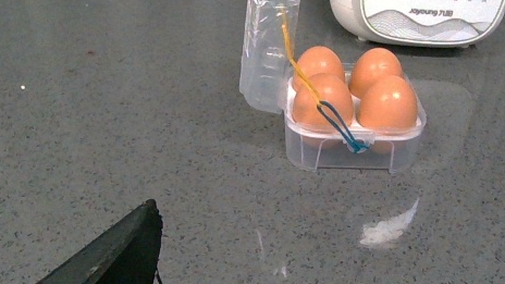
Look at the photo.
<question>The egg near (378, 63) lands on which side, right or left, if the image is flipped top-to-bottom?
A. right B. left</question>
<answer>A</answer>
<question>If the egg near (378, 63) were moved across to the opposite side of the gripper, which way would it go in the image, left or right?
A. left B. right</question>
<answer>A</answer>
